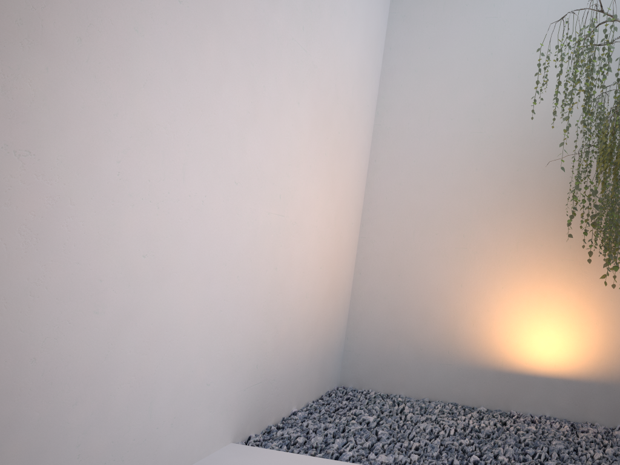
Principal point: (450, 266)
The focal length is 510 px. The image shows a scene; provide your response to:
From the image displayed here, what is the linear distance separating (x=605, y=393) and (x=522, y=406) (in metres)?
0.60

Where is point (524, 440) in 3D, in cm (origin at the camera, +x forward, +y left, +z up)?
(311, -46, -106)

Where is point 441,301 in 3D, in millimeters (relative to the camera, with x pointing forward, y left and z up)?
(3830, 87, -258)

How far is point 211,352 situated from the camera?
2186 millimetres

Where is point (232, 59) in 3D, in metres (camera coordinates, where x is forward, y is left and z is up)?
(2.07, 0.92, 0.85)

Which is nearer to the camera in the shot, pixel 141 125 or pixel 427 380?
pixel 141 125

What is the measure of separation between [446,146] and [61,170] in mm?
2750

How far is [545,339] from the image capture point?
372 centimetres

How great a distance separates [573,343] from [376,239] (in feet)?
5.51

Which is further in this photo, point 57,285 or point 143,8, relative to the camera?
point 143,8

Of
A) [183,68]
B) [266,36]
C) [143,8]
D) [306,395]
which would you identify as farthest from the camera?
[306,395]

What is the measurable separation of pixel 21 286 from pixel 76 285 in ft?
0.54

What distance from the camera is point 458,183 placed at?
384 centimetres

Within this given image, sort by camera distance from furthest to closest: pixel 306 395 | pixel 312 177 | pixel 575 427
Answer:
pixel 575 427, pixel 306 395, pixel 312 177

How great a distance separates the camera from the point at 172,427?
2.00m

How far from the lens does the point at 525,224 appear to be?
3766mm

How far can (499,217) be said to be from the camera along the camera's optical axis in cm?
379

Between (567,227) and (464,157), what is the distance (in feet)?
3.28

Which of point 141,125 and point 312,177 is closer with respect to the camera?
point 141,125

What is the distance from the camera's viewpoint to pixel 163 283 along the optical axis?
1840mm

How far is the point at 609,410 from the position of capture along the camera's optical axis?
365cm

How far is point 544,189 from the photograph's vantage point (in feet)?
12.3

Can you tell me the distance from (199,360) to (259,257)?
58 cm
